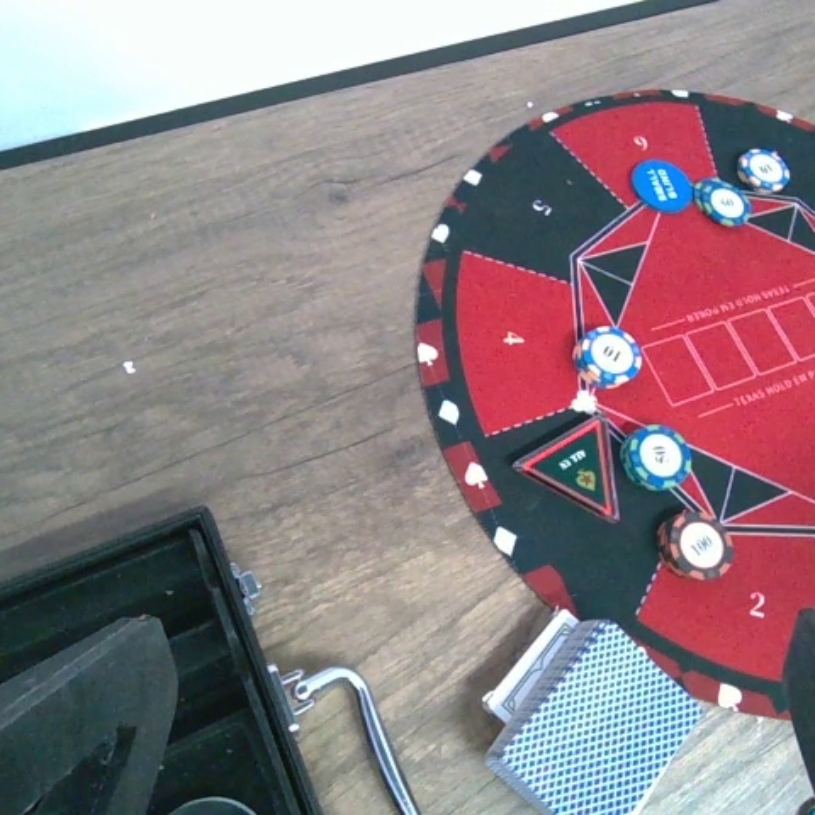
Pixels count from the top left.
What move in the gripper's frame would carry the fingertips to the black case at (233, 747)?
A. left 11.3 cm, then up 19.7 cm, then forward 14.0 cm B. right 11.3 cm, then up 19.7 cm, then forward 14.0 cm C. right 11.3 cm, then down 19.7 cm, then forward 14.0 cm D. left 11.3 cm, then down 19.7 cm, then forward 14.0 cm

D

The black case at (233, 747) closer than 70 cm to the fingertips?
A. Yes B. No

A

